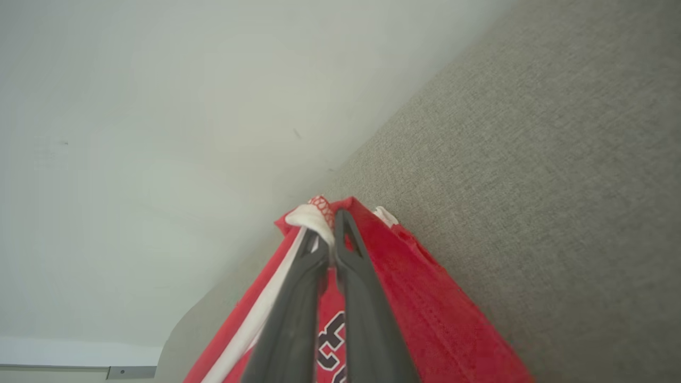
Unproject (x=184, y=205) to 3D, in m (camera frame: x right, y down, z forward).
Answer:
(-0.276, -0.011, 0.458)

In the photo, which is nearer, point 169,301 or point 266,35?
point 266,35

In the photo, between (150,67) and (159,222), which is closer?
(150,67)

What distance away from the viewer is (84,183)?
393 mm

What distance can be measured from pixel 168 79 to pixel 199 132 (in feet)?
0.24

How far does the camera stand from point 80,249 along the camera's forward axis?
19.71 inches

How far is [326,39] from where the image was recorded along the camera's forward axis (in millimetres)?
302

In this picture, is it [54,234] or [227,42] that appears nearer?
[227,42]

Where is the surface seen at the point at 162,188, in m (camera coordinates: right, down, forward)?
(-0.292, -0.038, 0.422)

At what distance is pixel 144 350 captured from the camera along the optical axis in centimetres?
95.5

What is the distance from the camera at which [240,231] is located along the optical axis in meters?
0.54

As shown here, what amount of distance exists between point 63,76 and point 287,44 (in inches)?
10.33

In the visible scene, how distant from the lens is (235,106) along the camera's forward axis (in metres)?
0.34

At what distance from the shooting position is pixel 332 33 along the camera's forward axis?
299 mm

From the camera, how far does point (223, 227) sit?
51.6 cm

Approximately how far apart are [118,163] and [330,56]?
1.124ft

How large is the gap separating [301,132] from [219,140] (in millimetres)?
119

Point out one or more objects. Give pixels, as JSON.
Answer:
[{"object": "garment", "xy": [425, 308]}]
